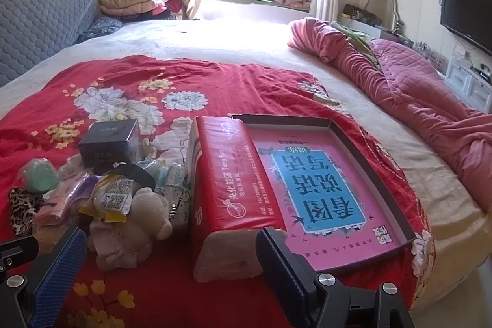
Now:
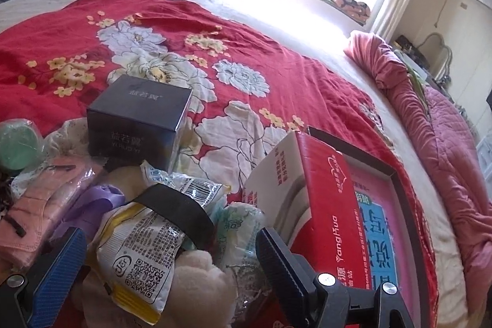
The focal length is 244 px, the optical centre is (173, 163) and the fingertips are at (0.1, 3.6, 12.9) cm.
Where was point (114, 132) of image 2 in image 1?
[96, 153]
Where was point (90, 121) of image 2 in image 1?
[82, 153]
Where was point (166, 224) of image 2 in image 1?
[124, 177]
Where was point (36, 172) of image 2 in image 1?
[56, 187]
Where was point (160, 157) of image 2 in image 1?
[124, 158]
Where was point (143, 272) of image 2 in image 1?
[115, 199]
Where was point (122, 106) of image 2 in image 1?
[96, 137]
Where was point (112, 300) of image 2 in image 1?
[105, 224]
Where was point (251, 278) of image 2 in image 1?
[178, 194]
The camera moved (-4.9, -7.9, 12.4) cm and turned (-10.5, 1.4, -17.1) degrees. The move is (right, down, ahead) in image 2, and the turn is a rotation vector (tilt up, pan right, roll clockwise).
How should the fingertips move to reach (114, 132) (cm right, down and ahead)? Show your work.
In image 1: (96, 153)
Lens distortion: small
Corrected for the turn = (96, 153) rotated by (10.5, -1.4, 17.1) degrees = (100, 83)
Shift in y = 83 - 132 = -49 px
Pixels from centre = 83 - 163 = -80 px
Depth = (focal length * move down - pixels from centre * move ahead) / shift = (244 * (-7.9) - (-80) * 12.4) / (-49) = (-1927.6 - (-992)) / (-49) = -935.6 / (-49) = 19.1 cm
Right of the camera = (x - centre x) * depth / focal length = (114 - 173) * 19.1 / 244 = -4.6 cm
Down from the camera = (y - centre y) * depth / focal length = (132 - 163) * 19.1 / 244 = -2.4 cm
From the fingertips = (right, down, depth) - fingertips = (-4.6, -2.4, 19.1) - (0.1, 3.6, 12.9) = (-4.7, -6.0, 6.2) cm
Is that point where the fingertips would close? no
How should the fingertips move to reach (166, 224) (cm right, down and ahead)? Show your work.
In image 1: (124, 177)
Lens distortion: small
Corrected for the turn = (124, 177) rotated by (10.5, -1.4, 17.1) degrees = (122, 116)
Shift in y = 116 - 224 = -108 px
Pixels from centre = 116 - 163 = -47 px
Depth = (focal length * move down - pixels from centre * move ahead) / shift = (244 * (-7.9) - (-47) * 12.4) / (-108) = (-1927.6 - (-582.8)) / (-108) = -1344.8 / (-108) = 12.5 cm
Right of the camera = (x - centre x) * depth / focal length = (166 - 173) * 12.5 / 244 = -0.4 cm
Down from the camera = (y - centre y) * depth / focal length = (224 - 163) * 12.5 / 244 = 3.1 cm
From the fingertips = (right, down, depth) - fingertips = (-0.4, 3.1, 12.5) - (0.1, 3.6, 12.9) = (-0.5, -0.5, -0.4) cm
Is that point where the fingertips would close? yes
